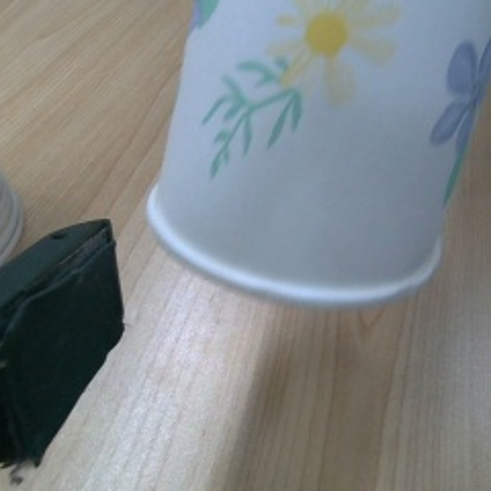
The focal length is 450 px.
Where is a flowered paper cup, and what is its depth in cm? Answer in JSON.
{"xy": [334, 86], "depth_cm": 7.1}
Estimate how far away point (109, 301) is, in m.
0.084
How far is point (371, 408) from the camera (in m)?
0.152
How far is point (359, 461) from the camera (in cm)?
14.2
